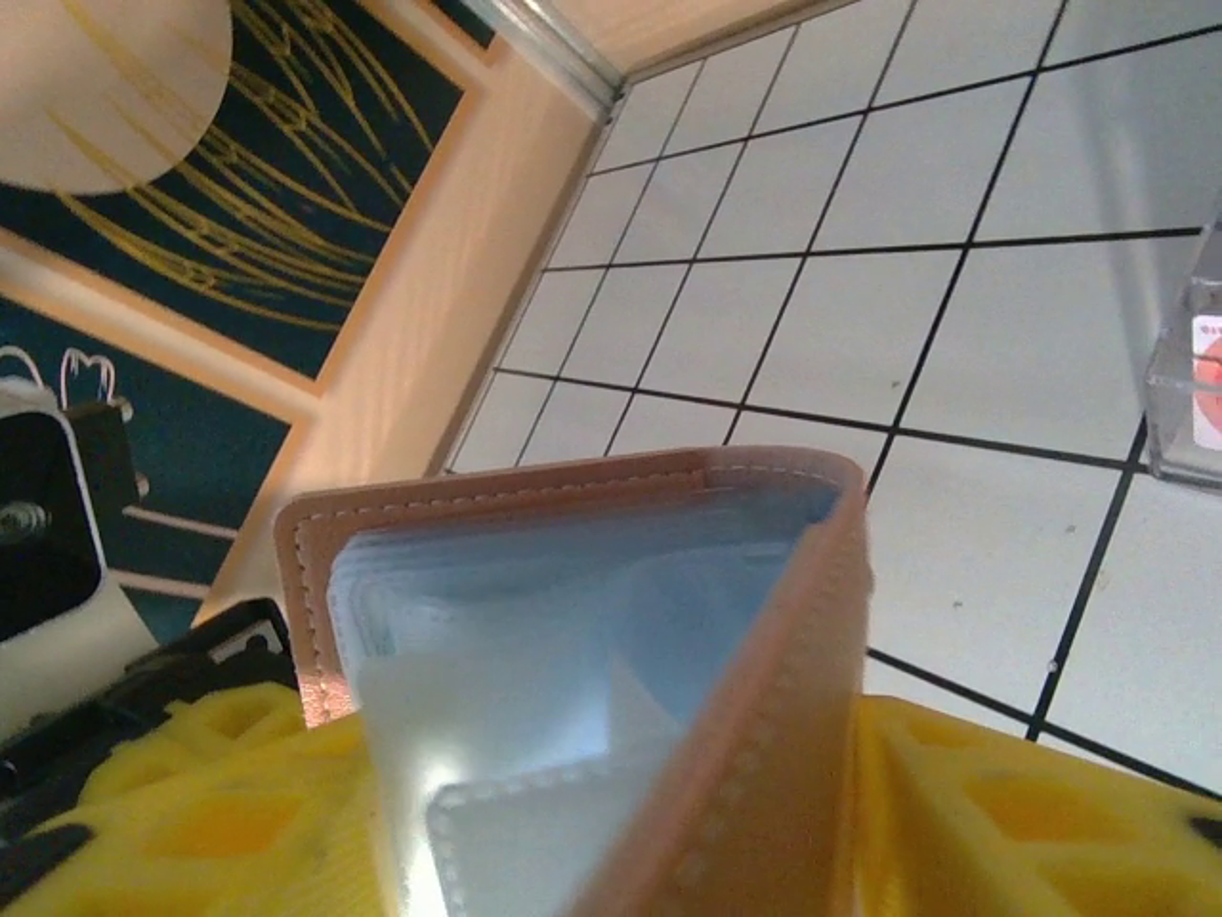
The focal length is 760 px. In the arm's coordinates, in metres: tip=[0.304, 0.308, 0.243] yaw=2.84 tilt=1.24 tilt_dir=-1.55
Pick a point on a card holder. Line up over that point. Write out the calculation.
Card holder: pixel (531, 625)
Spot straight below the gripper: (1156, 910)
Gap right in the picture ≈ -0.012 m
Gap up in the picture ≈ 0.018 m
Picture right, in the arm's axes = (cos(yaw), sin(yaw)) = (cos(2.84), sin(2.84)) = (-0.955, 0.297)
Picture up, in the arm's axes = (-sin(yaw), cos(yaw)) = (-0.297, -0.955)
Move = gap right * picture right + gap up * picture up = -0.012 * (-0.955, 0.297) + 0.018 * (-0.297, -0.955) = (0.006, -0.021) m
New position = tip + move = (0.304, 0.308) + (0.006, -0.021) = (0.310, 0.287) m
Distance to move = sqrt(0.006^2 + (-0.021)^2) = 0.022 m
Lined up to begin with (within 0.02 m)? 0.022 >= 0.02, so no
